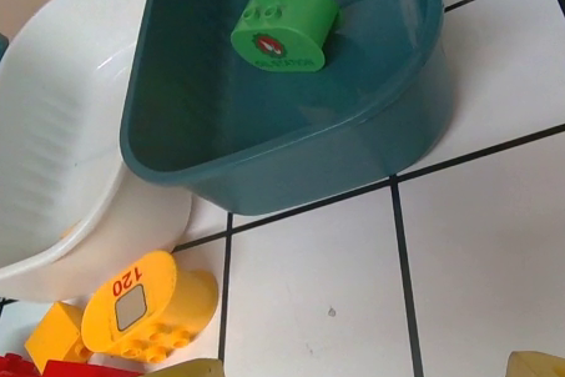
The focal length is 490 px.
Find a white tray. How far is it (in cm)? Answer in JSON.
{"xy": [29, 185], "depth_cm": 35.4}
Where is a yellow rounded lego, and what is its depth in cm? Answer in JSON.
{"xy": [146, 302], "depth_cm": 23.6}
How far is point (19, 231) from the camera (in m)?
0.337
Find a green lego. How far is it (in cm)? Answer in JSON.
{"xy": [284, 28], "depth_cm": 26.7}
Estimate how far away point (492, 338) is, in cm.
18.8
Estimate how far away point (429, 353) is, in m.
0.197
